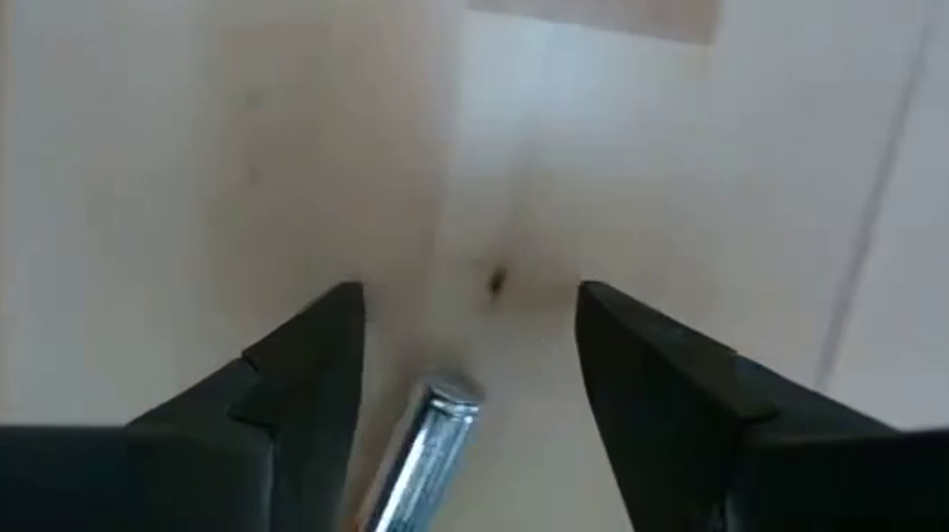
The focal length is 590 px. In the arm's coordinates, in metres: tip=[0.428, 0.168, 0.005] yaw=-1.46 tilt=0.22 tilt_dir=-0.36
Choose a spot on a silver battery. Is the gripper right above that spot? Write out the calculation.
Silver battery: pixel (431, 433)
Spot straight below the gripper: (470, 306)
Gap right in the image ~ -0.008 m
Gap up in the image ~ -0.024 m
Image right, in the arm's axes = (cos(yaw), sin(yaw)) = (cos(-1.46), sin(-1.46)) = (0.111, -0.994)
Image up, in the arm's axes = (-sin(yaw), cos(yaw)) = (0.994, 0.111)
Move = gap right * image right + gap up * image up = -0.008 * (0.111, -0.994) + (-0.024) * (0.994, 0.111) = (-0.025, 0.005) m
New position = tip + move = (0.428, 0.168) + (-0.025, 0.005) = (0.403, 0.173) m
Distance to move = sqrt((-0.025)**2 + 0.005**2) = 0.025 m
Lined up (within 0.02 m)? 0.025 >= 0.02, so no
